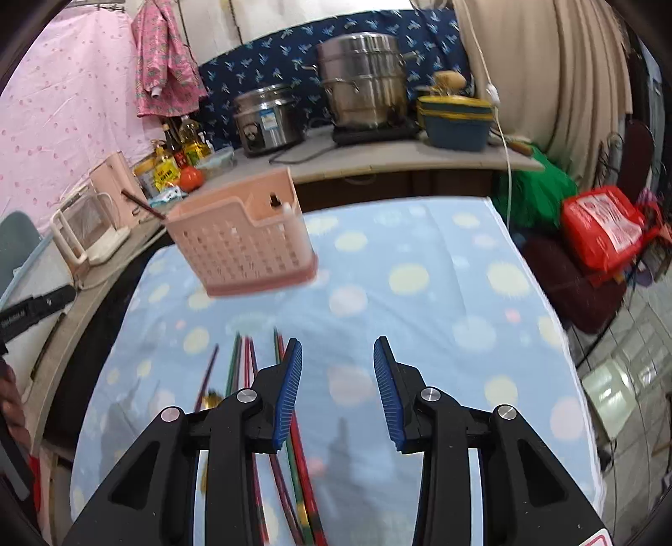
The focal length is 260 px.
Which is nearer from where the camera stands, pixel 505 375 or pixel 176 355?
pixel 505 375

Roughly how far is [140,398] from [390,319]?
1.164 feet

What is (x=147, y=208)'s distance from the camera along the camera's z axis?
269 millimetres

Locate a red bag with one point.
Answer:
(605, 227)

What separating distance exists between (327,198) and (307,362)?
0.559 meters

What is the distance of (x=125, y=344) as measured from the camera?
0.341m

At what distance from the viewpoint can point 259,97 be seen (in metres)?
0.703

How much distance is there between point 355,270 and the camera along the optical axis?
13.92 inches

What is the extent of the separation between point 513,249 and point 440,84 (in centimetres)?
70.5

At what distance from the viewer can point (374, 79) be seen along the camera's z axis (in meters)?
0.573

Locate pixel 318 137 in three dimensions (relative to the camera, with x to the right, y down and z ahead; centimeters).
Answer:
(-7.6, -56.6, 90.5)

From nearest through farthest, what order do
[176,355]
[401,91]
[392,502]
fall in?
[392,502] < [176,355] < [401,91]

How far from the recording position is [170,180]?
2.566ft

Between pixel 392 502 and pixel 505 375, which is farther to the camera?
pixel 505 375

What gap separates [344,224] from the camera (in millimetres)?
446

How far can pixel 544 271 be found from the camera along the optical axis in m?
0.633

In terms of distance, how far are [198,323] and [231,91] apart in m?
1.113

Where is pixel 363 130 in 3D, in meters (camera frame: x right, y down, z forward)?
(0.079, -0.469, 0.705)
